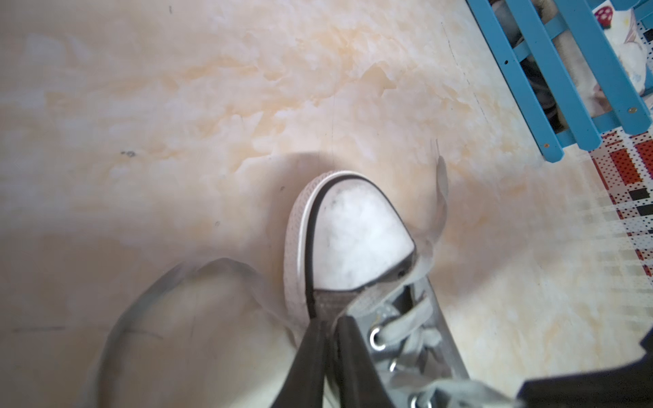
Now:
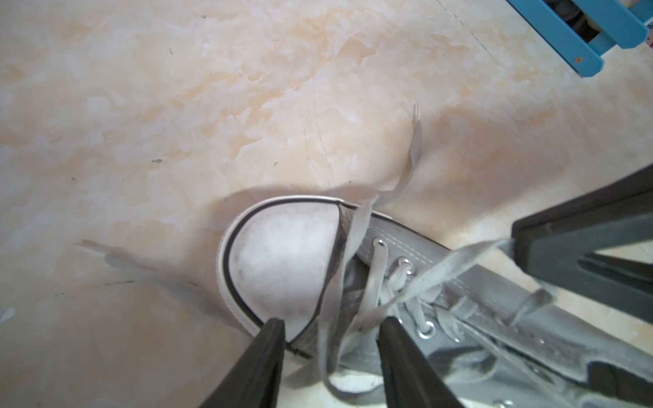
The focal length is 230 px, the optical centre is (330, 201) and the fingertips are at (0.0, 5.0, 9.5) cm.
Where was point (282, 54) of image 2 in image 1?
[305, 59]
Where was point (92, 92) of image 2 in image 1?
[39, 29]
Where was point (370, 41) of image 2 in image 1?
[392, 74]
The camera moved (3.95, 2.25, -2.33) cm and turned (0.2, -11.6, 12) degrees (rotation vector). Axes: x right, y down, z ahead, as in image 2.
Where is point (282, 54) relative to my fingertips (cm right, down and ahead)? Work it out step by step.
Match in image 1: (305, 59)
Lens distortion: small
Corrected for the turn = (305, 59) rotated by (-0.2, 11.6, -12) degrees = (323, 65)
Disparity in x = 323 - 282 = 41 px
Pixels from centre = 323 - 330 = -7 px
Depth = (focal length * move right - pixels from centre * move ahead) / disparity = (230 * 3.95 - (-7) * (-2.33)) / 41 = (908.5 - 16.31) / 41 = 892.19 / 41 = 21.8 cm
Right of the camera ~ -4.5 cm
Down from the camera ~ -13.1 cm
Offset = (right, down, depth) - fingertips = (-4.5, -13.1, 21.8) - (0.0, 5.0, 9.5) = (-4.5, -18.1, 12.3) cm
Between the fingers? no
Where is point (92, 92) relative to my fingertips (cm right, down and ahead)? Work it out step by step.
Match in image 1: (39, 29)
Lens distortion: small, but non-square pixels can throw off triangulation
Depth by eye ~ 16.2 cm
Right of the camera ~ -16.8 cm
Down from the camera ~ -7.2 cm
Offset = (right, down, depth) - fingertips = (-16.8, -7.2, 16.2) - (0.0, 5.0, 9.5) = (-16.8, -12.2, 6.7) cm
Between the fingers? no
